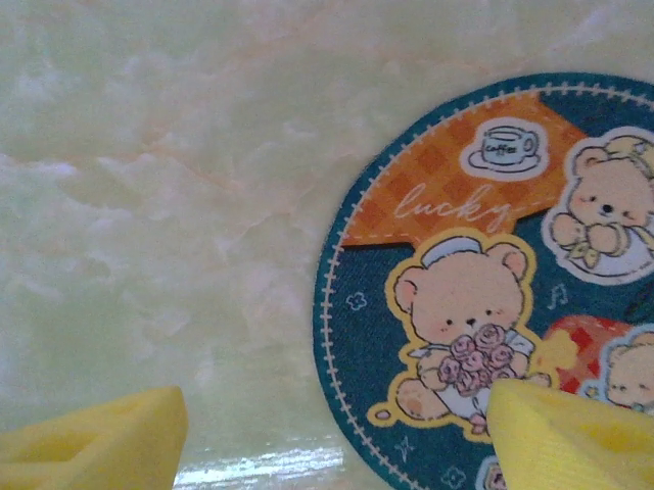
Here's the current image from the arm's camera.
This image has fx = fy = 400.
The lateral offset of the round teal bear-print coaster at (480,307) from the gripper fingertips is 5.6 cm to the right.
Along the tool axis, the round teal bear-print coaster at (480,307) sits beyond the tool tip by 5.8 cm.
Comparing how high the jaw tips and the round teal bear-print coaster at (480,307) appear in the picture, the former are lower.
